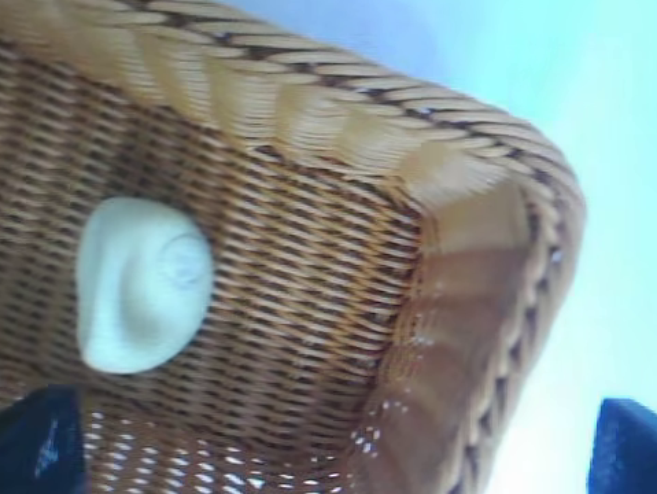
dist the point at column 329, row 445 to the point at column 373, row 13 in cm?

approximately 17.7 cm

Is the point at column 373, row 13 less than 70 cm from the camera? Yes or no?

yes

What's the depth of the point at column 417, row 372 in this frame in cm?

approximately 25.0 cm

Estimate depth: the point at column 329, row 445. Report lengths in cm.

approximately 28.7 cm

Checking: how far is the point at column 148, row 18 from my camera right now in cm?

approximately 19.4 cm

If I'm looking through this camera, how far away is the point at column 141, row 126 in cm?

approximately 27.0 cm

